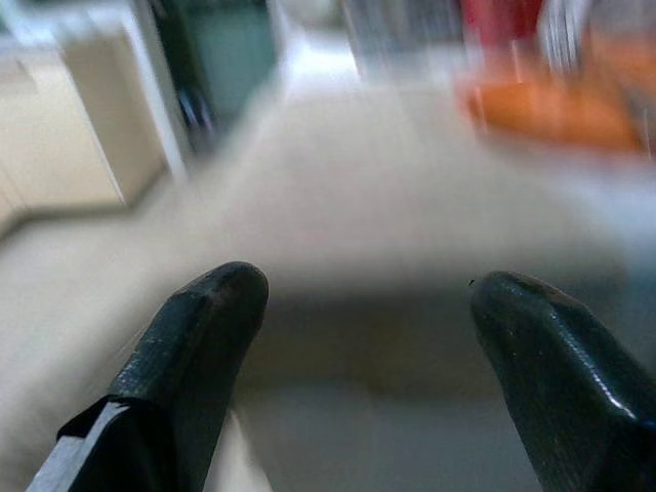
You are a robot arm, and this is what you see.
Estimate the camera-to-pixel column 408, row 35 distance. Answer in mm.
Its depth is about 503 mm.
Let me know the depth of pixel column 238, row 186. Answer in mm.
About 252 mm from the camera.
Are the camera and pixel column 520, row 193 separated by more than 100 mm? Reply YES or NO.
YES
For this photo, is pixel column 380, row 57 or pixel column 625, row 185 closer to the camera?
The closer one is pixel column 625, row 185.
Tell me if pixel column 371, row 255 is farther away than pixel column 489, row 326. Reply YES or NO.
YES
